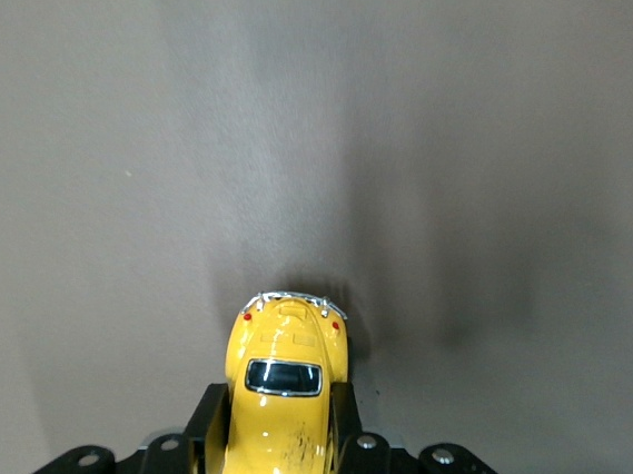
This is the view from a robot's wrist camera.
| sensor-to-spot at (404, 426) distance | 18.7 cm |
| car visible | YES |
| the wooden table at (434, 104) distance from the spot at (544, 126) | no wooden table in this image |
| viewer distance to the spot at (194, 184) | 17.6 cm |
